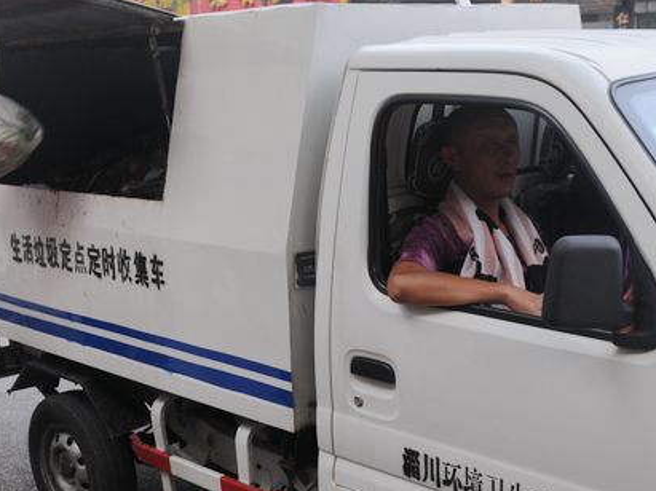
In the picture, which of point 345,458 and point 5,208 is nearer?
point 345,458

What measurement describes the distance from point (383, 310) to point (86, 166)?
7.22 ft

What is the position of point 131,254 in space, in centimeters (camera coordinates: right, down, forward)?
(-72, 3, 391)

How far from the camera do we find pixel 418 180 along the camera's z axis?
10.8ft

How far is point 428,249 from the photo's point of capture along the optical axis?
3010mm

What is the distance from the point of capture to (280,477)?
3.63 meters

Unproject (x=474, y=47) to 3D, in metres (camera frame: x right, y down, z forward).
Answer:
(0.38, -0.52, 2.85)

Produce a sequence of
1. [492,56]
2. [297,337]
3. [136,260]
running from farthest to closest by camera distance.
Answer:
[136,260] → [297,337] → [492,56]

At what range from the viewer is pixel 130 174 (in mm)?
4409

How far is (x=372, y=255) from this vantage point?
3043 millimetres

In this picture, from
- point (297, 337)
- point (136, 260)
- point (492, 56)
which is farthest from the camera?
point (136, 260)

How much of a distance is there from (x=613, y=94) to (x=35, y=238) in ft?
8.68

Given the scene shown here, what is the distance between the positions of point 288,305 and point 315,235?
23 centimetres

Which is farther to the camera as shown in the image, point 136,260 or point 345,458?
point 136,260

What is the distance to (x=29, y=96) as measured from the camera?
464cm

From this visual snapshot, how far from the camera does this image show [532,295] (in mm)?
2776

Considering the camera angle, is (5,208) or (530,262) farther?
(5,208)

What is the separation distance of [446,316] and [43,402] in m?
2.50

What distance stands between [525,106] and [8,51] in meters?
2.74

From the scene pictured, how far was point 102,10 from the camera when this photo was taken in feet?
12.2

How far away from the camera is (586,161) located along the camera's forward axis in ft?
8.42

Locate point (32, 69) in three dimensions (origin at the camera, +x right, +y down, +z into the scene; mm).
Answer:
(-1270, -756, 4587)

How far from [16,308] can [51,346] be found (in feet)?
1.01
